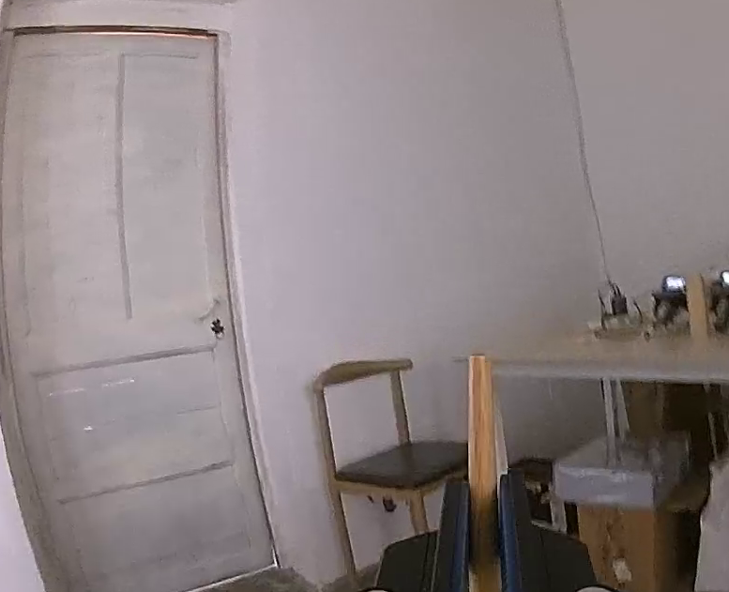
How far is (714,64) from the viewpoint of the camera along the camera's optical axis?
1970 millimetres

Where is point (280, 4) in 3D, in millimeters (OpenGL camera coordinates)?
(-359, 1096, -1976)

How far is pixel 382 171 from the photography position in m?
2.100

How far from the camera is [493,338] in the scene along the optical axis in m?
2.234

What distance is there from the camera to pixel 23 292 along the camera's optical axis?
1609 mm

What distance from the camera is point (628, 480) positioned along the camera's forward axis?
1266 mm

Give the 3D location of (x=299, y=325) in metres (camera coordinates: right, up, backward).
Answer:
(-0.214, -0.093, -1.900)

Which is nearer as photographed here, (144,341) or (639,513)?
(639,513)

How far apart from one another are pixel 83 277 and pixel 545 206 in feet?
6.242

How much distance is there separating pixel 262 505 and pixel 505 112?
1.899 metres

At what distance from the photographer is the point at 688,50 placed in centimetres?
207.4

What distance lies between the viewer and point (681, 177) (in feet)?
7.122

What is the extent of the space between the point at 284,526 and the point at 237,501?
0.190 metres

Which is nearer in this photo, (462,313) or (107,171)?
(107,171)

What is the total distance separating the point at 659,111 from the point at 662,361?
171.6 cm

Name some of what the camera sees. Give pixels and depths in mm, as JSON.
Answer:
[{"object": "wooden chair", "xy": [383, 455], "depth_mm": 1763}, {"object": "cluttered white table", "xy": [728, 361], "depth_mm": 888}, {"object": "door", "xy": [119, 315], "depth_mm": 1766}]

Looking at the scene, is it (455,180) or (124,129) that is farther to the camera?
(455,180)

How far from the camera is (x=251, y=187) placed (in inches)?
74.58
